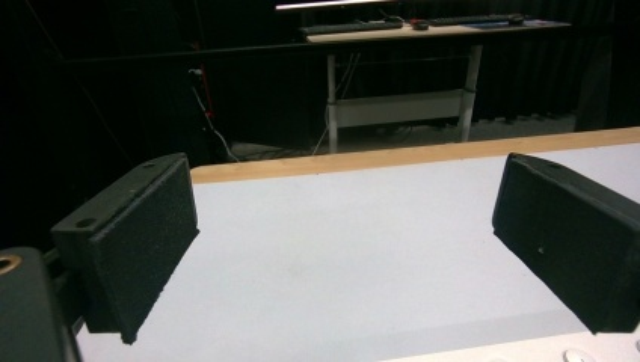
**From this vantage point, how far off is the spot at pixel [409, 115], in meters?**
1.981 meters

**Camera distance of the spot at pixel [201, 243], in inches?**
13.0 inches

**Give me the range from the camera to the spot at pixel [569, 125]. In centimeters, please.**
255.8 centimeters

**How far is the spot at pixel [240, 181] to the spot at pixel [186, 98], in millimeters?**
1170 millimeters

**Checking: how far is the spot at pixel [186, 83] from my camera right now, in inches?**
56.0 inches

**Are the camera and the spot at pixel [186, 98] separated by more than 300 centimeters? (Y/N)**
N

